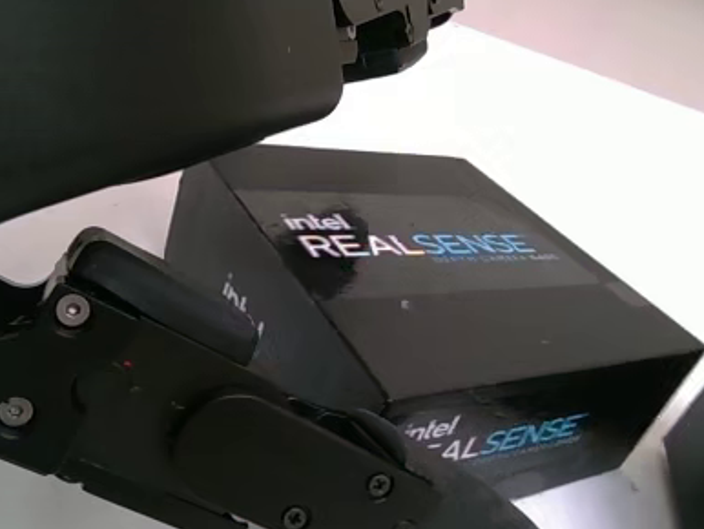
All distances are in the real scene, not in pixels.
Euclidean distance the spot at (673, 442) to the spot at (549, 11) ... 38.4 cm
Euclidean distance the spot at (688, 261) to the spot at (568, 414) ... 17.7 cm
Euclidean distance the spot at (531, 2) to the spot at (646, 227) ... 25.4 cm
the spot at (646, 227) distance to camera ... 29.8 cm
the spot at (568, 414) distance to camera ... 13.4 cm
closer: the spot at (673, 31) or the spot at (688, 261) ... the spot at (688, 261)
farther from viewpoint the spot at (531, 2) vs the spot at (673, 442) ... the spot at (531, 2)
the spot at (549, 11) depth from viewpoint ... 49.9 cm
